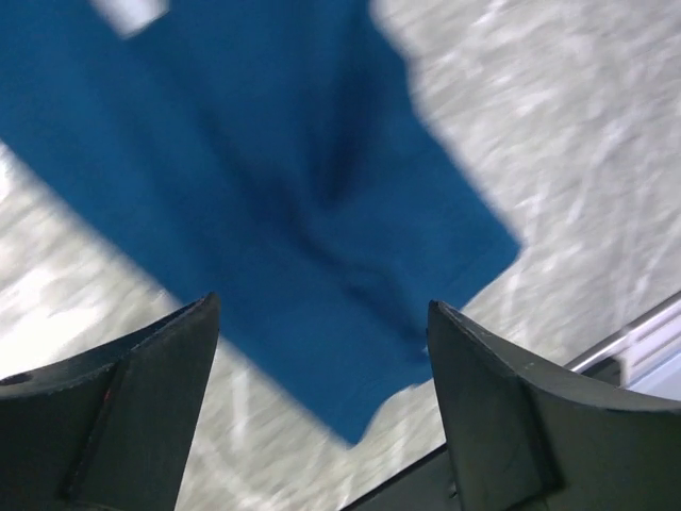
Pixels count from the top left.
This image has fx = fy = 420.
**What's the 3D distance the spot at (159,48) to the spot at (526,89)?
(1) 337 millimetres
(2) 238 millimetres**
(2)

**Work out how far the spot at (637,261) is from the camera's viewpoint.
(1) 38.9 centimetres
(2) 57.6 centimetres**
(1)

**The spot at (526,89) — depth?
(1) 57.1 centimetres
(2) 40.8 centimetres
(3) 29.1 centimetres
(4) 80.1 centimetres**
(3)

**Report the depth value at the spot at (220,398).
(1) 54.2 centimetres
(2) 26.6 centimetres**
(2)

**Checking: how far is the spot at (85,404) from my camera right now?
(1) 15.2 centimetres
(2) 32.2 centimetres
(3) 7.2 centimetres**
(3)

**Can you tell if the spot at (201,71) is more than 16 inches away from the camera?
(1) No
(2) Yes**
(1)

